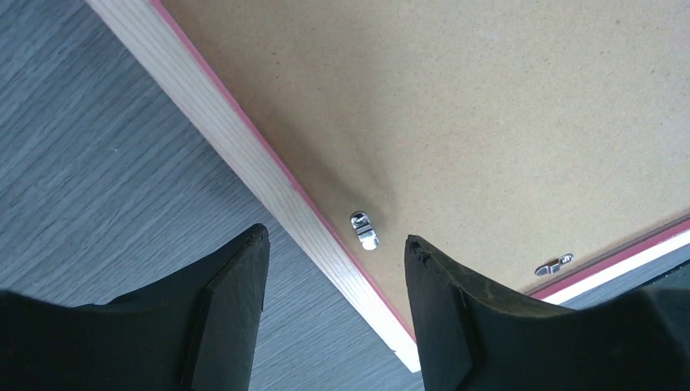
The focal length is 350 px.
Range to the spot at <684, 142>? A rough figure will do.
about 0.19 m
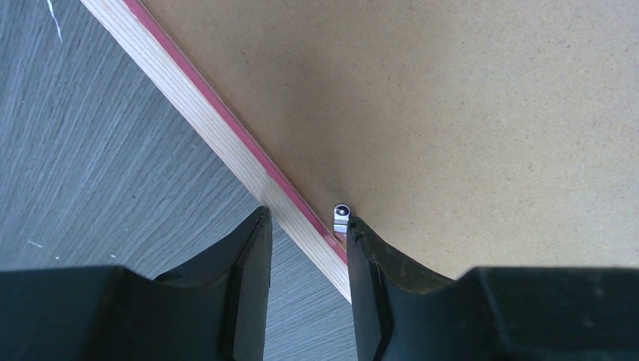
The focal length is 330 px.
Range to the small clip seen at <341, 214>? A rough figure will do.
about 0.15 m
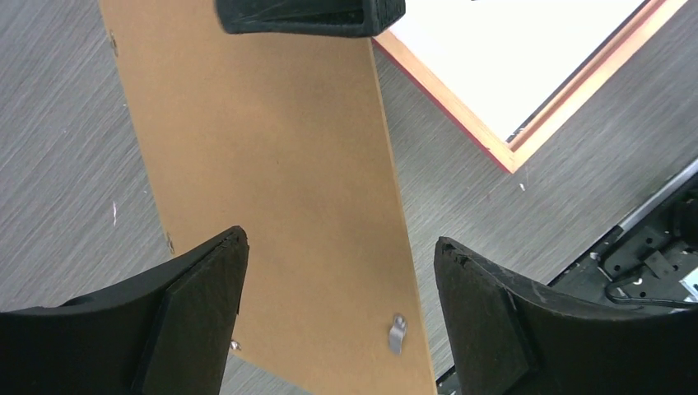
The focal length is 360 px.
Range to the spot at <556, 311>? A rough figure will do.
about 0.07 m
